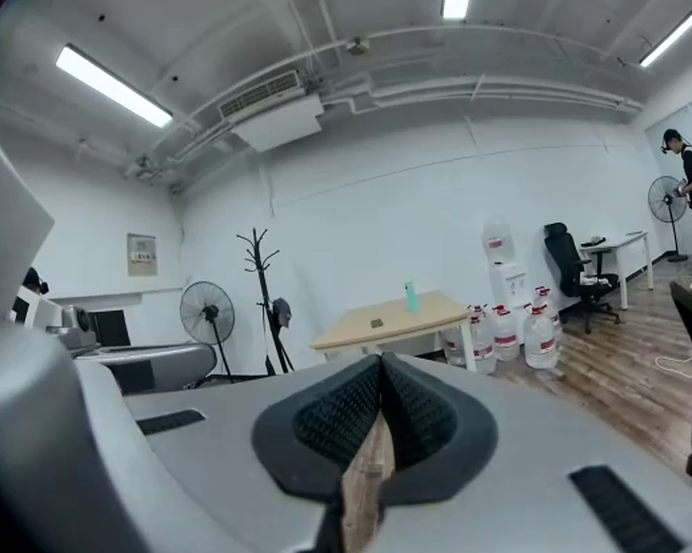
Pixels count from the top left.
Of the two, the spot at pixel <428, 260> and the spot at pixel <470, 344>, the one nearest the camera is the spot at pixel <470, 344>.
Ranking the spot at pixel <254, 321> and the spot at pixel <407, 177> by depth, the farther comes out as the spot at pixel <254, 321>.
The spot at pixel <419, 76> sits 1.74 metres from the camera.
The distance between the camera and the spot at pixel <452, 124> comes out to 1.99 metres.
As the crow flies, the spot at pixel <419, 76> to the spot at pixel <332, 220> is 2.22 metres.
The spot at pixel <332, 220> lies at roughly 2.39 metres from the camera.
